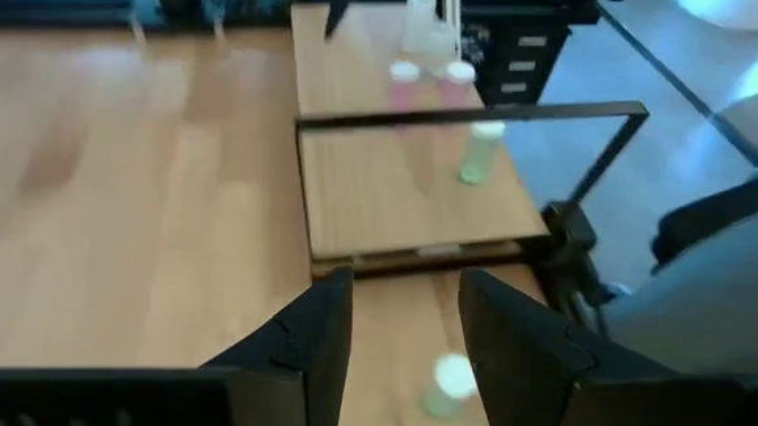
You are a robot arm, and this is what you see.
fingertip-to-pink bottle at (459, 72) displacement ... Right 0.072 metres, up 0.047 metres and forward 0.315 metres.
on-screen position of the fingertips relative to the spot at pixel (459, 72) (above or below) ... Below.
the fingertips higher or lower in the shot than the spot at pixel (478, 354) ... Higher.
